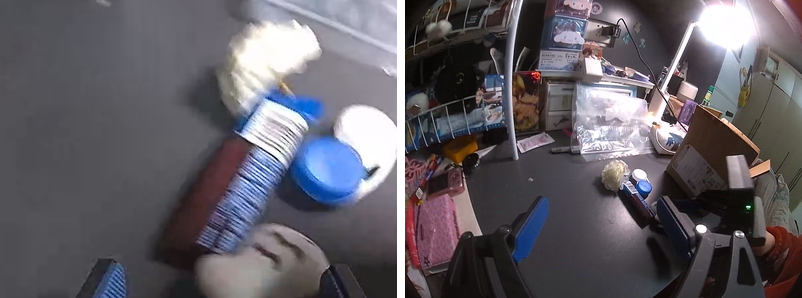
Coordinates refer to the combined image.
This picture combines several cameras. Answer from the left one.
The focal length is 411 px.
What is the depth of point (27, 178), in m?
0.182
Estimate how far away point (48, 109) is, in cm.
21.1
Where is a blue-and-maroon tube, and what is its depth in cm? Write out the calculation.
Location: (243, 177)
Edge pixels: (210, 160), (268, 198)
Span in the image = sqrt((268 - 210)^2 + (198 - 160)^2) = 69 px
Actual span: about 2.9 cm
Distance = focal length * actual span / span in the image = 411 * 2.9 / 69 = 17.3 cm
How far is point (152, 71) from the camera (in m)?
0.230
